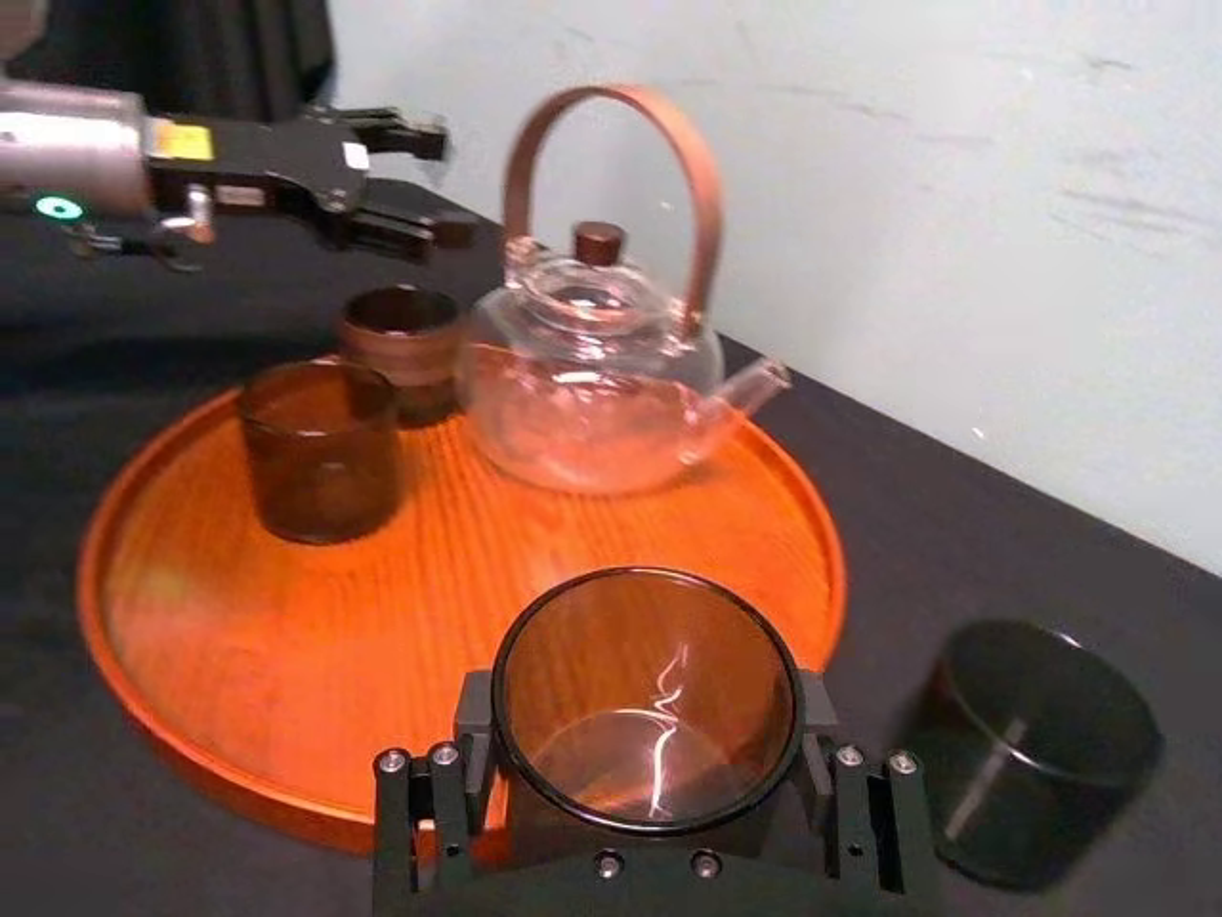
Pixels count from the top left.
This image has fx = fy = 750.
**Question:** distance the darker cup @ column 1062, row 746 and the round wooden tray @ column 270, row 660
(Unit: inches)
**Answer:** The distance from the darker cup @ column 1062, row 746 to the round wooden tray @ column 270, row 660 is 11 in.

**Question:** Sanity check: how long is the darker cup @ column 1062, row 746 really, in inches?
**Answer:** Physically, the darker cup @ column 1062, row 746 is about 3 in in length.

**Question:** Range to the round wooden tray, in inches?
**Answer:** The round wooden tray is at a depth of 11 in.

